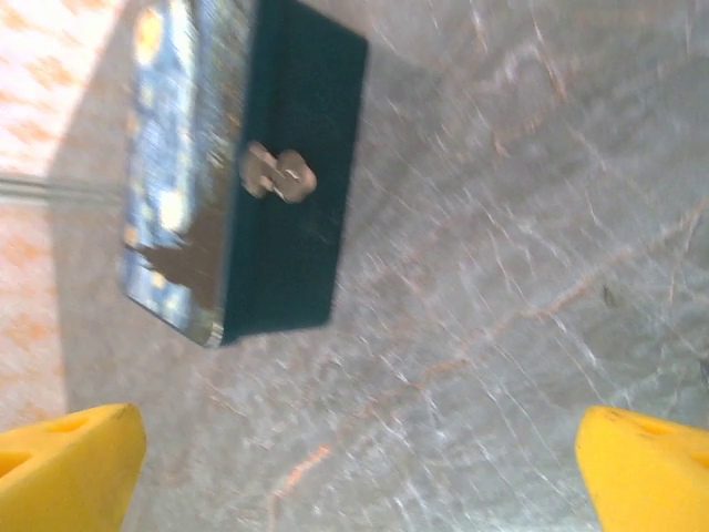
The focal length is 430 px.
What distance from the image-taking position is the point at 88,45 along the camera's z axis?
0.551 m

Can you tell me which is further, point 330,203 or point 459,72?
point 330,203

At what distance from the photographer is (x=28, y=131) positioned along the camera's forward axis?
26.11 inches

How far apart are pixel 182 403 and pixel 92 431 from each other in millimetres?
339

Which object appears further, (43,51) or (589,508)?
(43,51)

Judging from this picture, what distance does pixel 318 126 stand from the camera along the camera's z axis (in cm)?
21.9

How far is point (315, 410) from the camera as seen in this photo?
26.3 cm

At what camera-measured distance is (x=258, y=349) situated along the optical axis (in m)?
0.304

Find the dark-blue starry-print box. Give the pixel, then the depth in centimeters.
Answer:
[281,167], 20.6 centimeters

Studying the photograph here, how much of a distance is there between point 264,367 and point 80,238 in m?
0.456

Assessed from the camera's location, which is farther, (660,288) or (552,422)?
(552,422)

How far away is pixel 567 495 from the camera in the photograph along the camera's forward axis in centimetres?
16.5

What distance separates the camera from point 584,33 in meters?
0.162

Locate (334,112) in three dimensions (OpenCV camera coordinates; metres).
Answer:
(-0.013, -0.078, 0.225)

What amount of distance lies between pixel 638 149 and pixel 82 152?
26.25 inches

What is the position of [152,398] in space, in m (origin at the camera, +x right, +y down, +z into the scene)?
(-0.206, 0.135, 0.428)

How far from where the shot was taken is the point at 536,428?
17.3 centimetres

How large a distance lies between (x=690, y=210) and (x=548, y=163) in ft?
0.165
